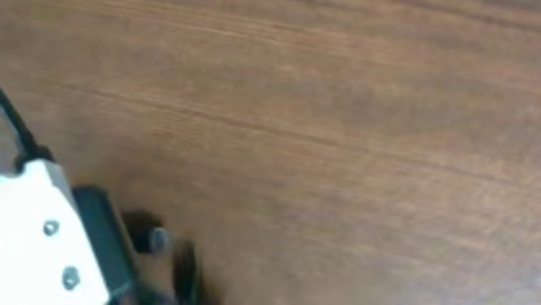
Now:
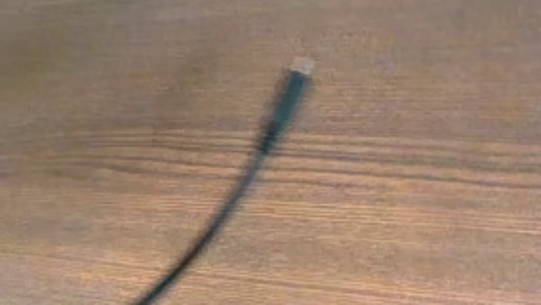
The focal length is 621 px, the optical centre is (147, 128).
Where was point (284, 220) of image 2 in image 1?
[236, 41]
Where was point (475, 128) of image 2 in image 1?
out of view
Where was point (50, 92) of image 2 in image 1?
out of view
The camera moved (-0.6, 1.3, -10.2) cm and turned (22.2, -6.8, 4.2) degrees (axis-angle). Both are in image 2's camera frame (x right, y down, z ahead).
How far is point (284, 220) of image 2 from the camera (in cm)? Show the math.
In image 1: (236, 41)
Lens distortion: small
With the camera's turn undone = (236, 41) rotated by (-22.2, 6.8, -4.2) degrees = (318, 277)
Parallax in y = 277 - 220 = 57 px
Pixels from centre = 277 - 128 = 149 px
Depth = (focal length * move down - pixels from centre * move ahead) / parallax = (621 * 1.3 - 149 * (-10.2)) / 57 = (807.3 - (-1519.8)) / 57 = 2327.1 / 57 = 40.8 cm
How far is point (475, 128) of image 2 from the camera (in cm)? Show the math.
In image 1: out of view, so can't triangulate
Depth ≈ 38.8 cm
